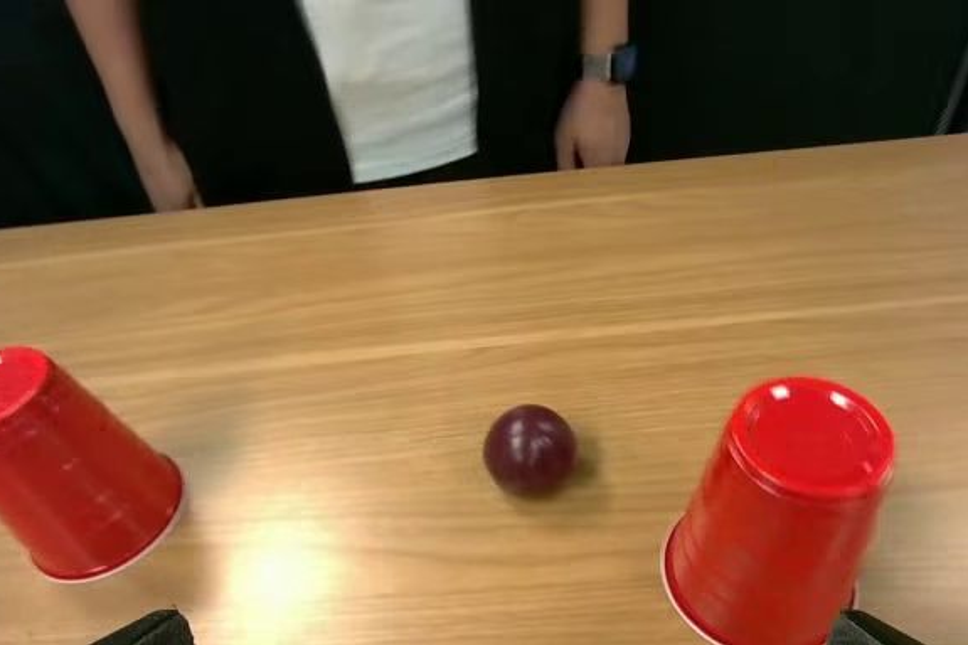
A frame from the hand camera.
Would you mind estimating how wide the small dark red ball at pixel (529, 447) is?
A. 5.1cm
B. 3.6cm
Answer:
A
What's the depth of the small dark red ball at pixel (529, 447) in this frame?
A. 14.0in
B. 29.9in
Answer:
A
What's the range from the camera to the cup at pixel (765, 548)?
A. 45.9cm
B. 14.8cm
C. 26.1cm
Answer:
C
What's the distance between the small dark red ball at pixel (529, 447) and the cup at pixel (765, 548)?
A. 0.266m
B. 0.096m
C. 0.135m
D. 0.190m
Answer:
C
